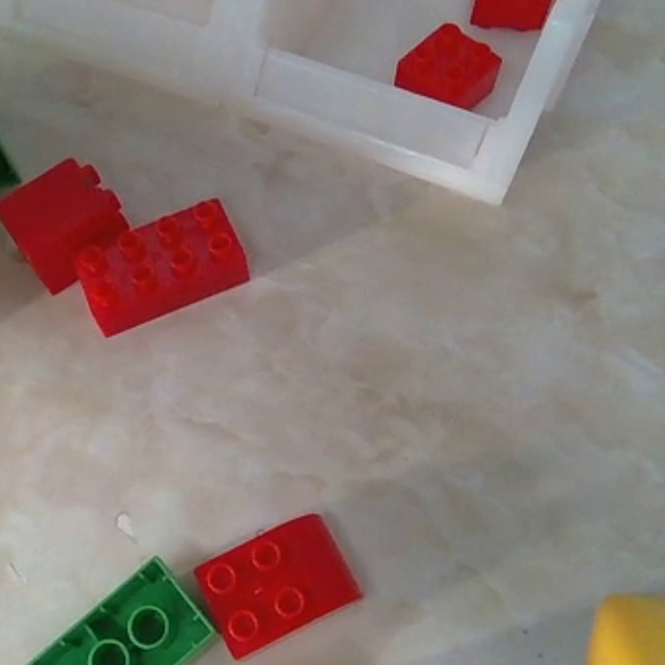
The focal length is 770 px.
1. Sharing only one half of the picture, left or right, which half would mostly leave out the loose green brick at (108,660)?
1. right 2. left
1
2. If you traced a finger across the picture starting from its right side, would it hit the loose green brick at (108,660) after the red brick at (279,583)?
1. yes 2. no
1
